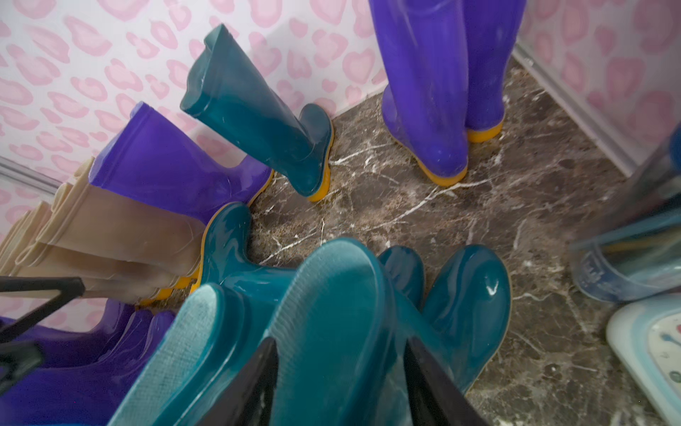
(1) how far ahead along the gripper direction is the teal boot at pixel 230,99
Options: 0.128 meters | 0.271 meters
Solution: 0.271 meters
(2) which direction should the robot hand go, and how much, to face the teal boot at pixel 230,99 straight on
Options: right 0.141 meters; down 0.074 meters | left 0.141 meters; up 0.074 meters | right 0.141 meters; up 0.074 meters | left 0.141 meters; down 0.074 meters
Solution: left 0.141 meters; up 0.074 meters
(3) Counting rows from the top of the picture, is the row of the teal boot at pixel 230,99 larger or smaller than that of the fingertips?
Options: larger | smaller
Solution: smaller
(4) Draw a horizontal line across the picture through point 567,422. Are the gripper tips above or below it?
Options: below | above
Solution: above
